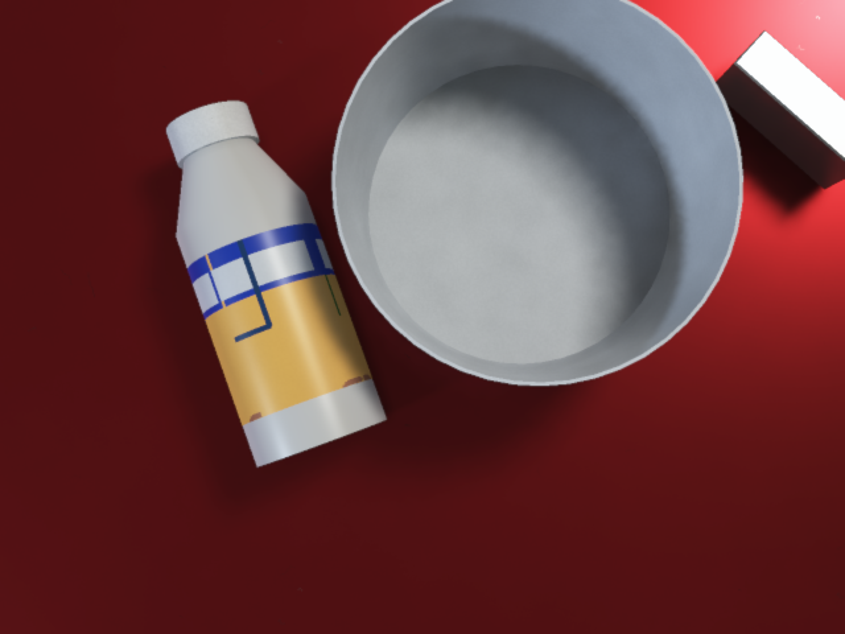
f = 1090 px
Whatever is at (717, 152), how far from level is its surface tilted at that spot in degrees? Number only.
84
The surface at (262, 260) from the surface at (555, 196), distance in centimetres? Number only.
11.6
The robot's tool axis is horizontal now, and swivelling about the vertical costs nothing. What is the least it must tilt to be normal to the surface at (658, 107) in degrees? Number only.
7
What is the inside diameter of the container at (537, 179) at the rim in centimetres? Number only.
12.8
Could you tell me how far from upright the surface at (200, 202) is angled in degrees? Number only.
54
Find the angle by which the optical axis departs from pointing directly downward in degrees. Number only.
4
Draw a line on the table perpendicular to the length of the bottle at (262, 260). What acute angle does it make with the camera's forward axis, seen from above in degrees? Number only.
70
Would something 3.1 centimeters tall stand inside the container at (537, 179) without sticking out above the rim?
Yes.
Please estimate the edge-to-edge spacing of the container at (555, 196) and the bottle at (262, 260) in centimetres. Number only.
1.1
